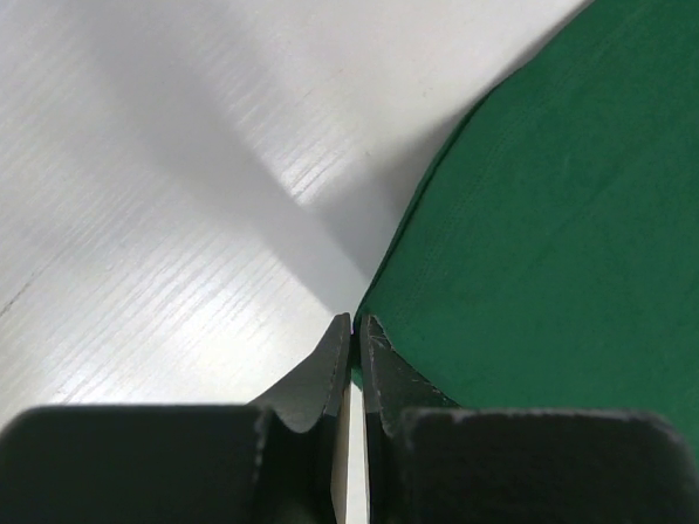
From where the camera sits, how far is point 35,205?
6.27 inches

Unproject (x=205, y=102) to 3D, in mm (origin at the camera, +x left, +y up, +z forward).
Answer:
(51, 56, 161)

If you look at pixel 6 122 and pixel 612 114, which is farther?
pixel 612 114

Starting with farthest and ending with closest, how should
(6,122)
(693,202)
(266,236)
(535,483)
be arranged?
1. (693,202)
2. (266,236)
3. (6,122)
4. (535,483)

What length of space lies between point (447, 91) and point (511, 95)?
0.030 meters

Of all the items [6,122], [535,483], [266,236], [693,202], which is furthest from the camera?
[693,202]

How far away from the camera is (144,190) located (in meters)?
0.168

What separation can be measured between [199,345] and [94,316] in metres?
0.043

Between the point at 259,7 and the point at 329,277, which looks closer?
the point at 259,7

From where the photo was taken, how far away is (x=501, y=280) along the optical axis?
8.85 inches

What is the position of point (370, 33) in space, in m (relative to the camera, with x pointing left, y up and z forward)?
(-0.007, 0.084, 0.168)

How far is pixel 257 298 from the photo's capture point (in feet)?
0.650

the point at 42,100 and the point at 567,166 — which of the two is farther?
the point at 567,166

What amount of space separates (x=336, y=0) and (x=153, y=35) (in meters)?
0.062

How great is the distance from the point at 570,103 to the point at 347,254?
0.399ft

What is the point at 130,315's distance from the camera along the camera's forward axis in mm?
185

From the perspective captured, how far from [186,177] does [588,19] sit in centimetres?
17.6

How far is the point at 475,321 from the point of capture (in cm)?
22.9

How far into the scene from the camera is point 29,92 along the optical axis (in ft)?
0.479

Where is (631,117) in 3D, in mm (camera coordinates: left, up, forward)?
(-134, 69, 215)

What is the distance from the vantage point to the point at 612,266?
0.240m

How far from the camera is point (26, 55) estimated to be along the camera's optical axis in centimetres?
14.2

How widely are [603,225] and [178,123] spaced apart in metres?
0.204
